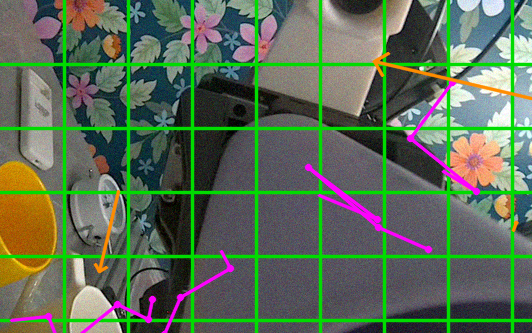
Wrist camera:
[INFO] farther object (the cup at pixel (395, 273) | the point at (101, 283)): The point at (101, 283).
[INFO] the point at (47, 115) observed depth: 56.9 cm.
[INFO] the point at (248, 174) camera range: 12.4 cm.
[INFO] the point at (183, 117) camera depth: 17.5 cm.
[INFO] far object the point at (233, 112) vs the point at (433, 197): The point at (233, 112).
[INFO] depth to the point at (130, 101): 76.8 cm.
